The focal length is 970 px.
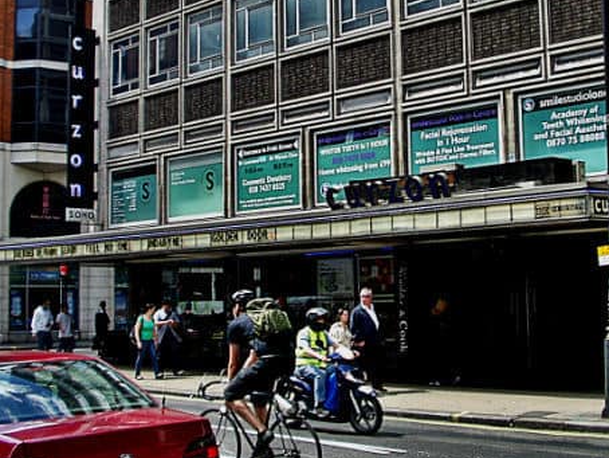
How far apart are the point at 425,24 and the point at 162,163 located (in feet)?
29.9

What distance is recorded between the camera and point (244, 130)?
77.0 feet

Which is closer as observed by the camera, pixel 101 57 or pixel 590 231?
pixel 590 231

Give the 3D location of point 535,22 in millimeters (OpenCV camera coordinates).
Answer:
(4284, -3825, 17624)

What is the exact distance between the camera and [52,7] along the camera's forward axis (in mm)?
42732

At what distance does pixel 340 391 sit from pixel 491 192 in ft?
17.1

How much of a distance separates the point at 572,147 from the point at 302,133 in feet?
23.0

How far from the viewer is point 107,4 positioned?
1103 inches

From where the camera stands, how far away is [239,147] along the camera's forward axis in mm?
23564

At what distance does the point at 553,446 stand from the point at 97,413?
20.9ft

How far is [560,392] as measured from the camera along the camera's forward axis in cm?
1609

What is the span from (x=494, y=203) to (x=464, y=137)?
3.91 m

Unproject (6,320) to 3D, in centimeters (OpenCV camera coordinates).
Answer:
(-1230, 375, 4074)

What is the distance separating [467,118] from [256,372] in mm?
11193

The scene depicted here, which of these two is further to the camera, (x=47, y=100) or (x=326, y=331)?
(x=47, y=100)

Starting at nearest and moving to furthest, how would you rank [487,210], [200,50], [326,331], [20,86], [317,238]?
[326,331]
[487,210]
[317,238]
[200,50]
[20,86]

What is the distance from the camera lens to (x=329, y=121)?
21.3m

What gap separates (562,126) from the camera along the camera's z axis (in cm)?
1713

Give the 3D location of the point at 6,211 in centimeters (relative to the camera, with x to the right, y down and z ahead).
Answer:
(-1235, -74, 4074)

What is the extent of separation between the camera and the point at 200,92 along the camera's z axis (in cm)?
2474

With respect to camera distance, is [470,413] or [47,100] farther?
[47,100]

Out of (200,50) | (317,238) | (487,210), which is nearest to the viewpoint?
(487,210)

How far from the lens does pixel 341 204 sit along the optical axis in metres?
20.3
